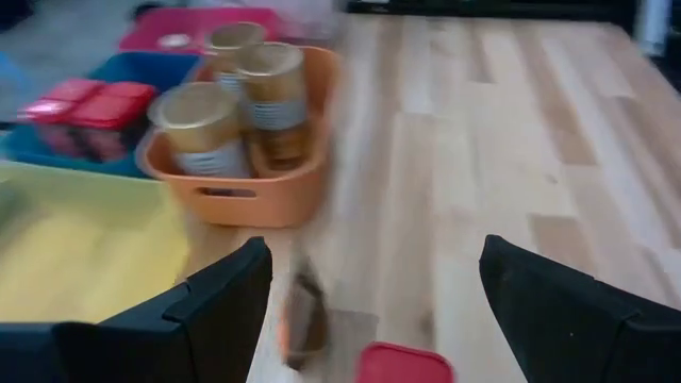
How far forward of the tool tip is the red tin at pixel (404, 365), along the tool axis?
33 mm
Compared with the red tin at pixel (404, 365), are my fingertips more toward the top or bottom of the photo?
Top
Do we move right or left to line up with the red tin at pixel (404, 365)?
Right
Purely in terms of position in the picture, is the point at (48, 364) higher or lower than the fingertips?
Lower
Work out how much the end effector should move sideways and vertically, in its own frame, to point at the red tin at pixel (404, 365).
20 mm right, 81 mm down
